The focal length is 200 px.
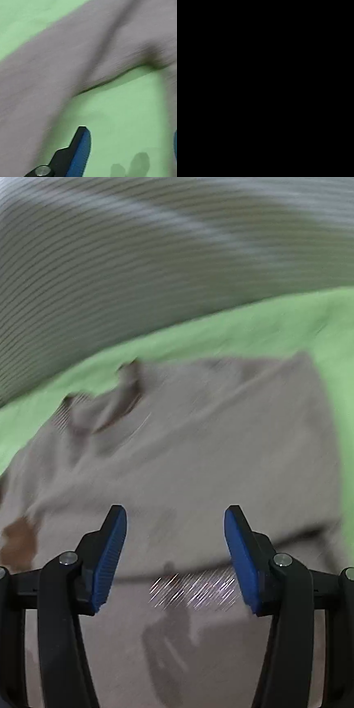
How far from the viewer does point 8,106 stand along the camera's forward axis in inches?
7.78

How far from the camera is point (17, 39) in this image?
225 millimetres

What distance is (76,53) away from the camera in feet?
0.668

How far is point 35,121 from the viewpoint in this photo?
0.614 feet

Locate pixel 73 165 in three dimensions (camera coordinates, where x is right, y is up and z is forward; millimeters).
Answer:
(-8, -33, 86)

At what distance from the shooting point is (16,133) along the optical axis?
0.612 ft

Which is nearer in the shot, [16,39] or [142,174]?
[142,174]

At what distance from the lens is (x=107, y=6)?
219mm

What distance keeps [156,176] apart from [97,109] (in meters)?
0.078

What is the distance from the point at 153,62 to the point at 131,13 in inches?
2.52

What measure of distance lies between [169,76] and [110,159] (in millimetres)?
95

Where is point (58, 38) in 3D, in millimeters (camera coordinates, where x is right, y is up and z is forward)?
(-33, 52, 213)

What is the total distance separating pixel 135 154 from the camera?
16.2 centimetres

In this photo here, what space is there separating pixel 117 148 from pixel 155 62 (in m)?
0.092

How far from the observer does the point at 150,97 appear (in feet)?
0.592

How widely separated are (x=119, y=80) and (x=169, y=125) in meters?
0.062

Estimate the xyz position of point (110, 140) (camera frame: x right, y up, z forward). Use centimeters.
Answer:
(1.8, -4.4, 17.1)

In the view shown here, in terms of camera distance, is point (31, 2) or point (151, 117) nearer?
point (151, 117)

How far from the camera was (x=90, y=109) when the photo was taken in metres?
0.183

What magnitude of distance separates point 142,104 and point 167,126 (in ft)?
0.099
